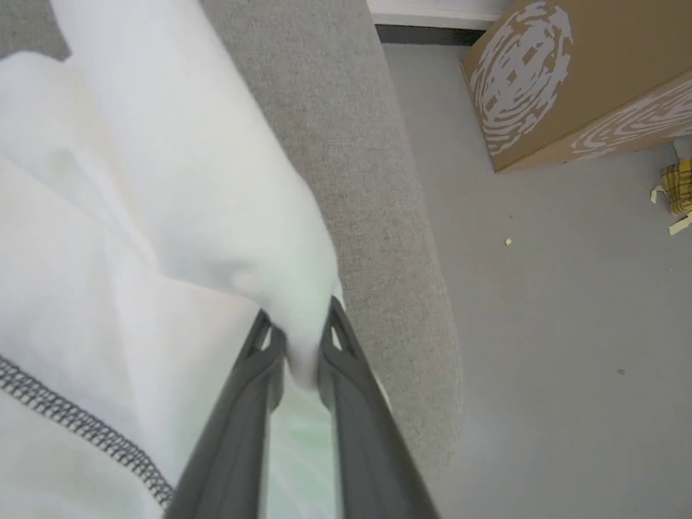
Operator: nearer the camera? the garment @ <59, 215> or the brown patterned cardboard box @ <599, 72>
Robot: The garment
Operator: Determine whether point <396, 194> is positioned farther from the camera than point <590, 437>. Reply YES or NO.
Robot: NO
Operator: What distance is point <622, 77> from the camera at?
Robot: 0.497 m
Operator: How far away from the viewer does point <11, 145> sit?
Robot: 0.090 m
